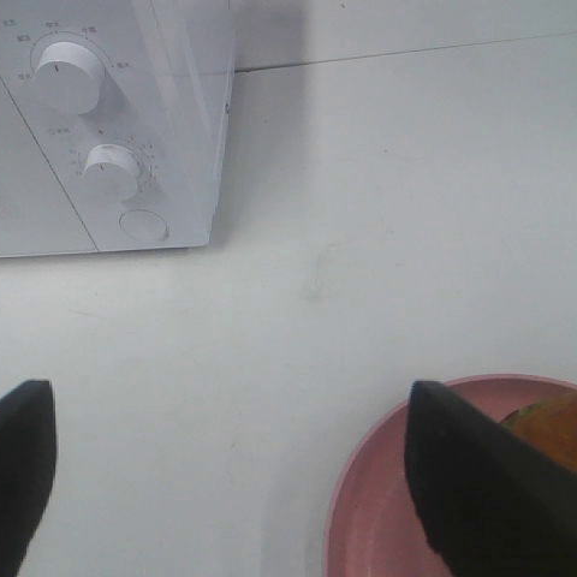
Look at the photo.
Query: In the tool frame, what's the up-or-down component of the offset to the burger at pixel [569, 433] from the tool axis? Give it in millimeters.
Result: down by 90 millimetres
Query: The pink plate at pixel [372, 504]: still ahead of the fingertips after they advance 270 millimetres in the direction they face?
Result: no
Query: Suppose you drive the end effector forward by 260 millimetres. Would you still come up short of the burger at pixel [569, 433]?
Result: no
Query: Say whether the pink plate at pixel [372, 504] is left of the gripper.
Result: no
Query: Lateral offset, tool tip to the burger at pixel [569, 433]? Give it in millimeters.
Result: right by 149 millimetres
